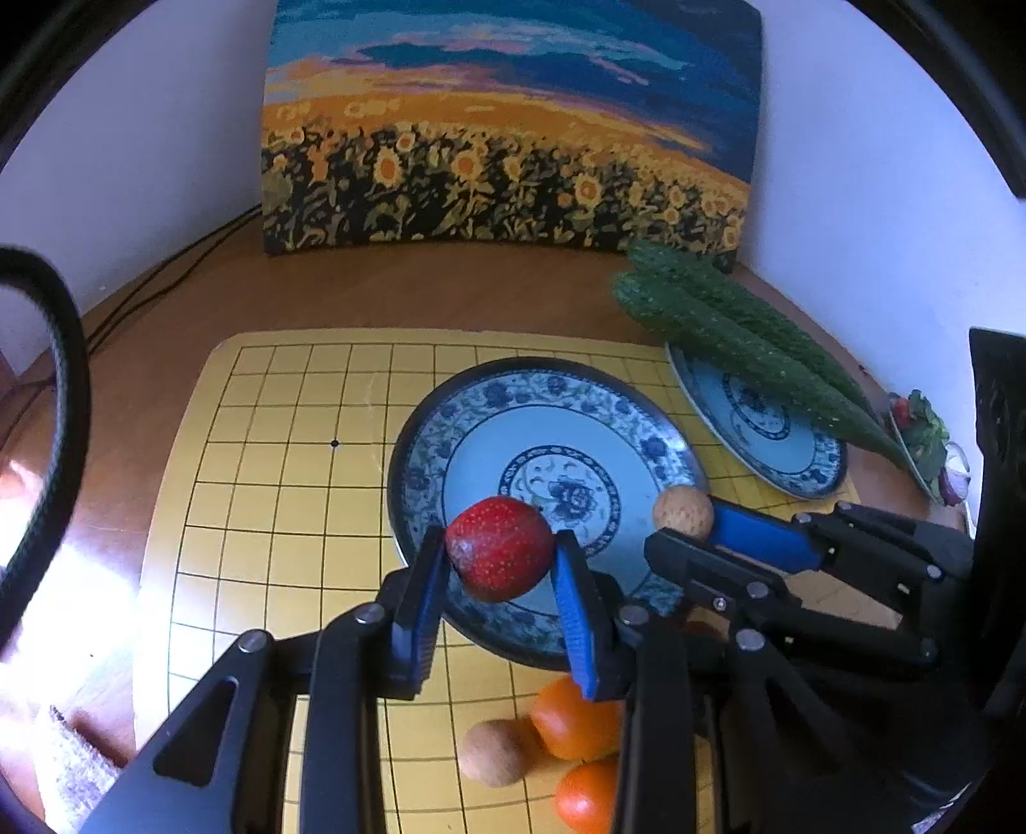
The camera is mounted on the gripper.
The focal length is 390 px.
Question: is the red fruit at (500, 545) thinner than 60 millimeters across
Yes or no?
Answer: Yes

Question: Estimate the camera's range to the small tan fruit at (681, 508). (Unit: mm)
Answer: 129

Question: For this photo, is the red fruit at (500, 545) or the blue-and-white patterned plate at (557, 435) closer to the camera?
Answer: red fruit

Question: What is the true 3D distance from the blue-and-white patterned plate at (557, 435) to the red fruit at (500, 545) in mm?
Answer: 97

